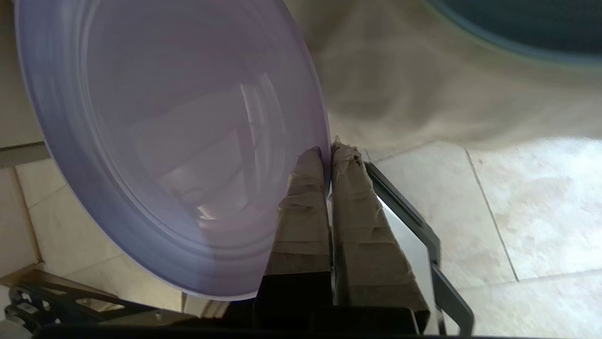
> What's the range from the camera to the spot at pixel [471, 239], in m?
0.623 m.
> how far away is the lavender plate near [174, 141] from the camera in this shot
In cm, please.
20.8 cm.
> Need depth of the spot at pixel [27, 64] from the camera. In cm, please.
16.8 cm.
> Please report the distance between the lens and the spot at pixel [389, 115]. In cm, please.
17.4 cm.
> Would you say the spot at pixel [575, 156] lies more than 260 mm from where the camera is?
Yes.
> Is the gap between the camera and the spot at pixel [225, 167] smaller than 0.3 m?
Yes.
